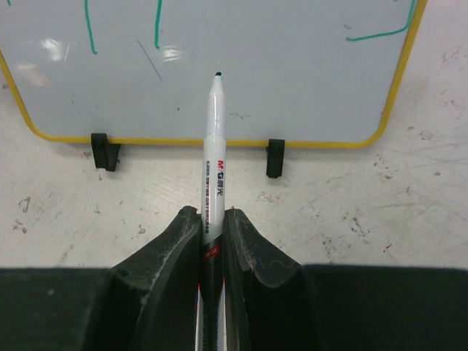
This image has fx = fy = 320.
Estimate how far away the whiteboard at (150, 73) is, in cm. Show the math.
True size ≈ 29.9 cm
Endpoints: (5, 73), (401, 73)
Size in the image = 401 - 5 = 396 px
Depth = focal length · true size / size in the image = 320 · 29.9 / 396 = 24.2 cm
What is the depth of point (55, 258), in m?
0.274
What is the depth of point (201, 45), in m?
0.224
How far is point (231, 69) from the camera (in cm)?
23.1
